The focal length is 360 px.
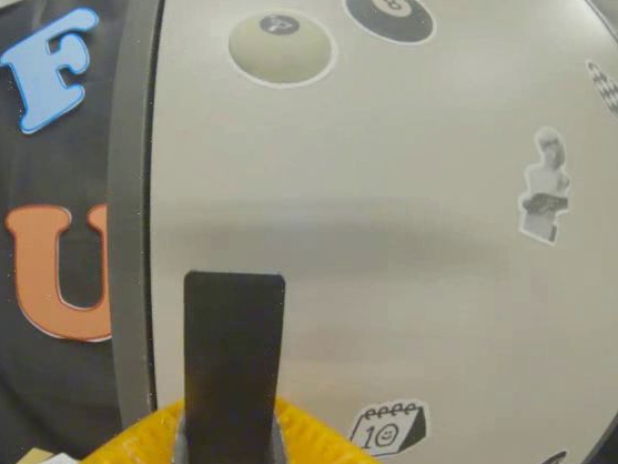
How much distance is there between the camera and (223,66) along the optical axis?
0.145 meters

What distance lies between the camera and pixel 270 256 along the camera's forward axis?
0.148m

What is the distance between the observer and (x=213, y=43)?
0.144 m

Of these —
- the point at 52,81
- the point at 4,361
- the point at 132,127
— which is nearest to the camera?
the point at 132,127

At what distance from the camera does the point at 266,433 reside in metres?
0.107

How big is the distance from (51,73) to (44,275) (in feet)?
1.778

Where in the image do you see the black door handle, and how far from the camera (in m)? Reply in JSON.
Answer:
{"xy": [233, 380], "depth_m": 0.107}

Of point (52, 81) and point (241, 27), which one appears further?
point (52, 81)

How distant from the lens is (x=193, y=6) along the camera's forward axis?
0.142 m

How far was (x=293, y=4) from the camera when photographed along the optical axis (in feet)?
0.481

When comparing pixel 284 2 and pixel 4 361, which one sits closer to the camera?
pixel 284 2

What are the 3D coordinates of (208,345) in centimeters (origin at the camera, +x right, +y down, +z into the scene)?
(-3.1, 4.1, 10.5)

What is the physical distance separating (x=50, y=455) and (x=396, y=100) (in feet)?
2.996

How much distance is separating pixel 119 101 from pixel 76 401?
703 millimetres

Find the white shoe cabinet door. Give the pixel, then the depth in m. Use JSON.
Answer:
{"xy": [411, 225], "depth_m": 0.154}

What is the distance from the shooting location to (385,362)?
0.507 feet

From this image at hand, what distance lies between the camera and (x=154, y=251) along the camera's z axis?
0.143m

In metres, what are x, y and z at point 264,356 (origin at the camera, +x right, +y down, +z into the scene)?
(-0.013, 0.045, 0.109)

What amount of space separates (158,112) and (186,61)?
0.032 metres
